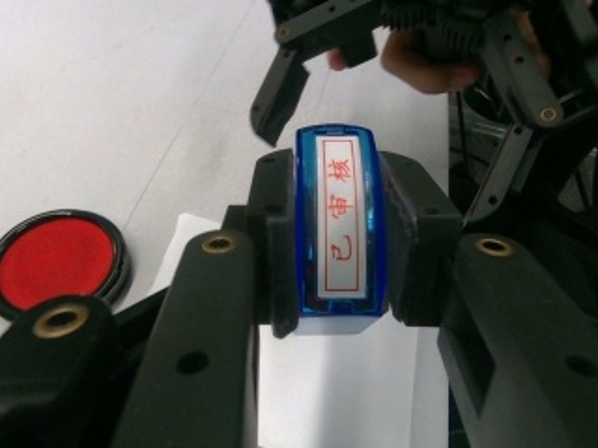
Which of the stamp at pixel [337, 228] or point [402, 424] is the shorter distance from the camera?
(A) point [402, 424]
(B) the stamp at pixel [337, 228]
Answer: B
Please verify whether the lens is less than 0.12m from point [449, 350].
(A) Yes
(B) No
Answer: A
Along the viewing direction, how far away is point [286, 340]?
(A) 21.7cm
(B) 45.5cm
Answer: A
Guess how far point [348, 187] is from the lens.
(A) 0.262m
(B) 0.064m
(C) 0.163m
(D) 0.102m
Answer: D
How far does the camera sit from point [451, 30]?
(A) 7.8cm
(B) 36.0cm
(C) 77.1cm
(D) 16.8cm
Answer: D
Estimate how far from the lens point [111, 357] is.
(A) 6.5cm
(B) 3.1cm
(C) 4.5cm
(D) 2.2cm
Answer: A
